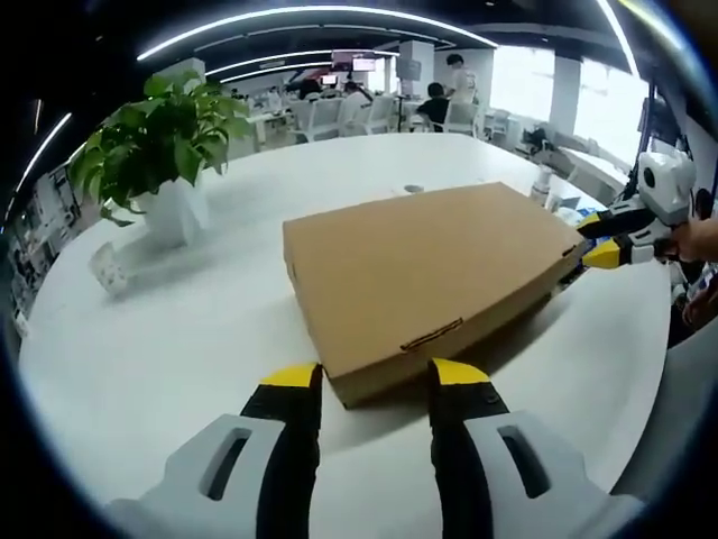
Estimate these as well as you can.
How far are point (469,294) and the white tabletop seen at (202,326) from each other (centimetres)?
28 cm

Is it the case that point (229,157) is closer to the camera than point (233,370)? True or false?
false

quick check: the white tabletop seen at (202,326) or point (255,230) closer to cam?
The white tabletop seen at (202,326) is nearer the lens.

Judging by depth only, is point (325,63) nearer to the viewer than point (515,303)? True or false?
false

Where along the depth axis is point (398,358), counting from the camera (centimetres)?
It's about 12 cm away.

